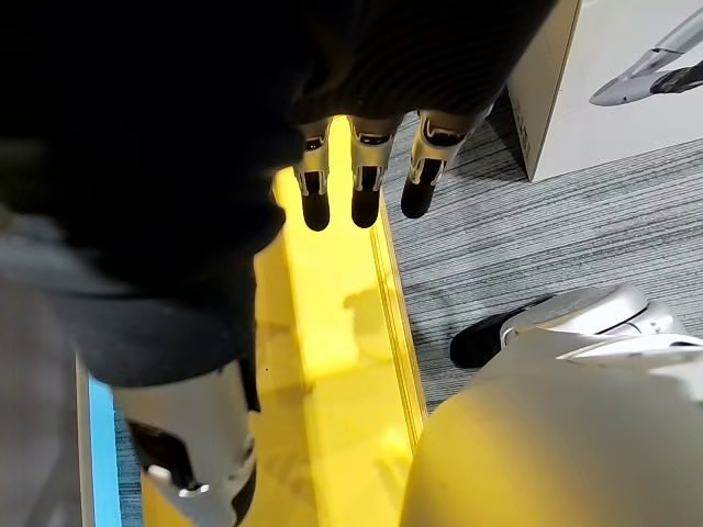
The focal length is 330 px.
estimated depth of pixel (467, 182) = 0.558 m.
the white box at (614, 76) depth (from camera) = 0.291 m.
distance from pixel (453, 112) to the white box at (614, 76) = 0.329 m.
